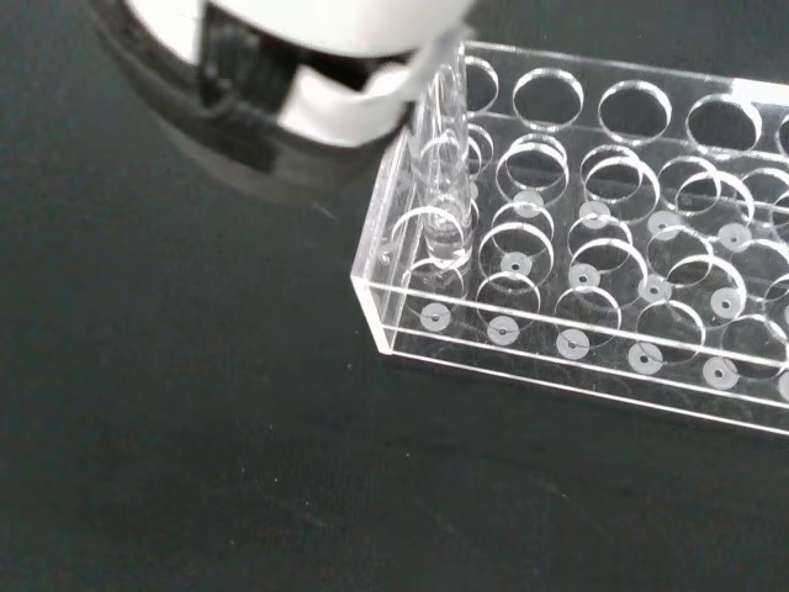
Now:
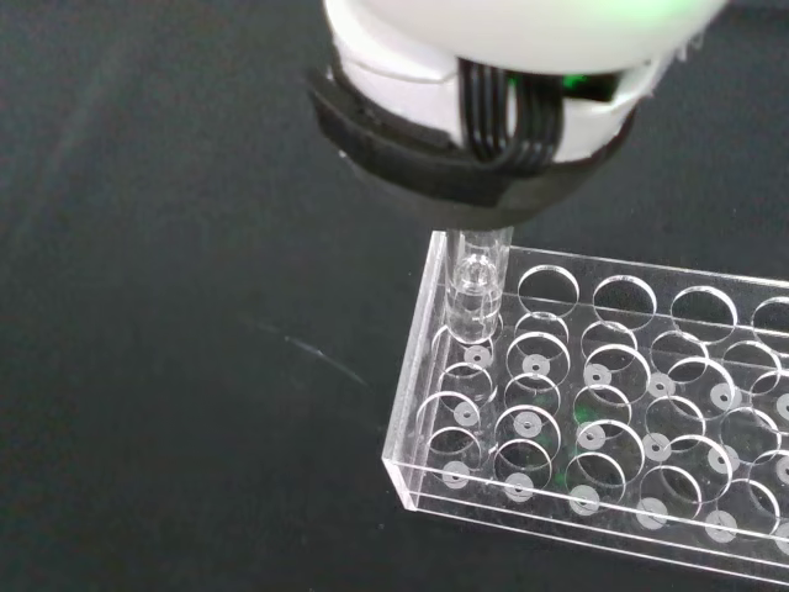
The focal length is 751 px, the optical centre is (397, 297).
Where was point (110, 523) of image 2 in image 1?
[58, 362]
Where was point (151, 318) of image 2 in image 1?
[101, 146]
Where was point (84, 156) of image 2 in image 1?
out of view
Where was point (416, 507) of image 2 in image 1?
[391, 349]
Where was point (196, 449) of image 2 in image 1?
[152, 287]
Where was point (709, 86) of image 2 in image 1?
out of view
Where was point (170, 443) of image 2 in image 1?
[124, 280]
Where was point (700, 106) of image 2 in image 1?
out of view
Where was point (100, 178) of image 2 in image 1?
out of view
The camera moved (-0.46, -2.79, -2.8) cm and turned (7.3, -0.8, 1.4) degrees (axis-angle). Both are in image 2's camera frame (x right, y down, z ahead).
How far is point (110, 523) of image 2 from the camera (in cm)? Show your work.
Same point in image 1: (58, 362)
Lens distortion: small
Corrected for the turn = (58, 362) rotated by (-7.3, 0.8, -1.4) degrees = (67, 468)
Parallax in y = 468 - 523 = -55 px
Pixels from centre = 468 - 297 = 171 px
Depth = (focal length × move down - pixels from centre × move ahead) / parallax = (751 × (-2.79) - 171 × (-2.8)) / (-55) = (-2095.29 - (-478.8)) / (-55) = -1616.49 / (-55) = 29.4 cm
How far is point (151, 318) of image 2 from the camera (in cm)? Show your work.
Same point in image 1: (101, 146)
Lens distortion: small
Corrected for the turn = (101, 146) rotated by (-7.3, 0.8, -1.4) degrees = (115, 251)
Parallax in y = 251 - 318 = -67 px
Pixels from centre = 251 - 297 = -46 px
Depth = (focal length × move down - pixels from centre × move ahead) / parallax = (751 × (-2.79) - (-46) × (-2.8)) / (-67) = (-2095.29 - 128.8) / (-67) = -2224.09 / (-67) = 33.2 cm
